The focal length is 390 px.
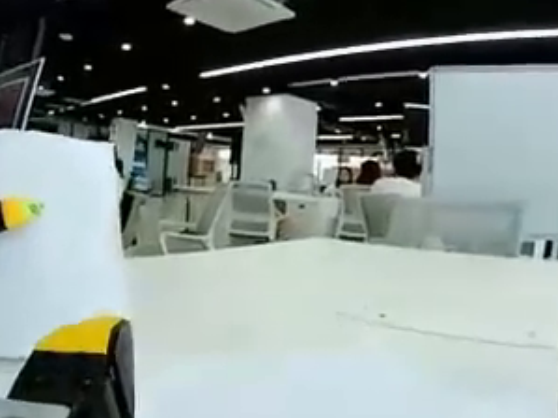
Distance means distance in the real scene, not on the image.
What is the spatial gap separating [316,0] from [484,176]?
3139mm

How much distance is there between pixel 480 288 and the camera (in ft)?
2.063

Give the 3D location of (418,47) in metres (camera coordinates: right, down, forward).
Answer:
(1.569, -1.833, 3.993)

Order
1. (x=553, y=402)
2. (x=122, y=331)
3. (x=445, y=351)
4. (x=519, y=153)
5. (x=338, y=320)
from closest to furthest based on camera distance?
(x=122, y=331) < (x=553, y=402) < (x=445, y=351) < (x=338, y=320) < (x=519, y=153)

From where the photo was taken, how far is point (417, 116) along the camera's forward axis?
293.3 cm

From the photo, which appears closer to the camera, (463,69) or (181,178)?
(463,69)

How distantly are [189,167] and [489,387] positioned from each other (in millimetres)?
5304

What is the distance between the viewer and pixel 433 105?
1.247 metres

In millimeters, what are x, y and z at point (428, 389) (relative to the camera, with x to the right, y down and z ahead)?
(124, 165, 306)

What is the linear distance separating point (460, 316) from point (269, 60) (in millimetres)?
4818

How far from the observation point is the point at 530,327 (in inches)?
16.50

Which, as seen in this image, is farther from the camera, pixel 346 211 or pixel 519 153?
pixel 346 211

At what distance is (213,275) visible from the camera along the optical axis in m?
0.717

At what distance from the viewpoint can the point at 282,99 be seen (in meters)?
5.044

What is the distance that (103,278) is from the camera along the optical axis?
0.395m

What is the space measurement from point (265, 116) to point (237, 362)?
4.898 meters

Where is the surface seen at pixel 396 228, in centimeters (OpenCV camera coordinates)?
(37.5, 6.8, 122.7)

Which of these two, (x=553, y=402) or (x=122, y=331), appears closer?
(x=122, y=331)

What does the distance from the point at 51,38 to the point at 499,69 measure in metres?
5.540

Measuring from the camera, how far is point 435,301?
0.571 m

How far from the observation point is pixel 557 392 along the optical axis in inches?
10.02

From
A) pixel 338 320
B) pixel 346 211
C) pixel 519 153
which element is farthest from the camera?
pixel 346 211

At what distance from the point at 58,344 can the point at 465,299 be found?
0.608 m
